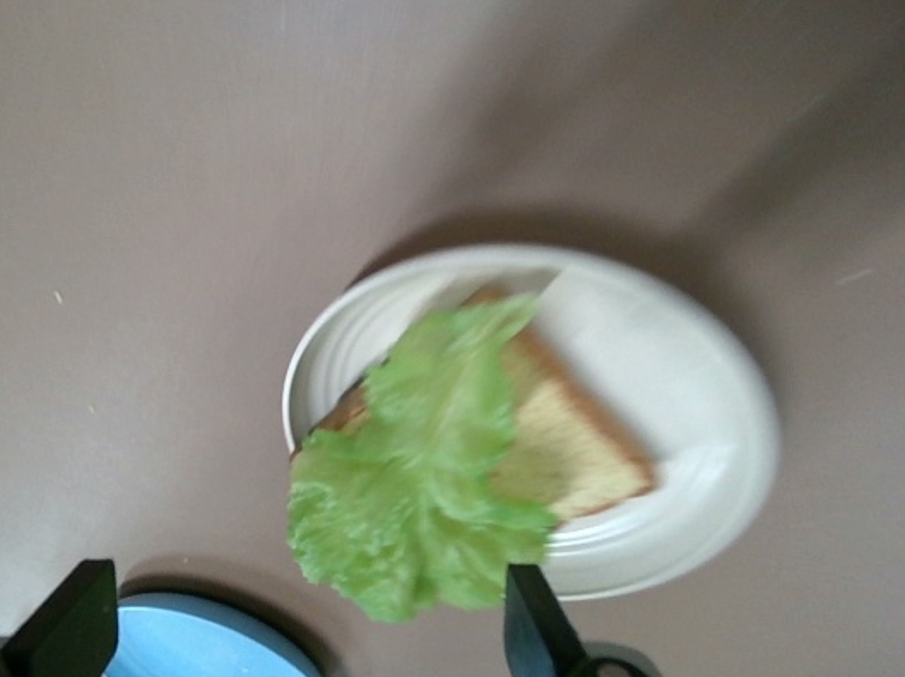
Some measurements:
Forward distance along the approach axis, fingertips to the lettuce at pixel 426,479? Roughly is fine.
108 millimetres more.

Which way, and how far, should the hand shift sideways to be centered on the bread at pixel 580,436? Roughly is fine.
Just about 99 millimetres right.

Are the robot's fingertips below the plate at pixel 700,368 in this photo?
Yes.

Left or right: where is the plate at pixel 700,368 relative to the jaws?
The plate at pixel 700,368? right.

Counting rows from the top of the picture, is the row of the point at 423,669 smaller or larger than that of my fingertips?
The row number is larger for the point at 423,669.

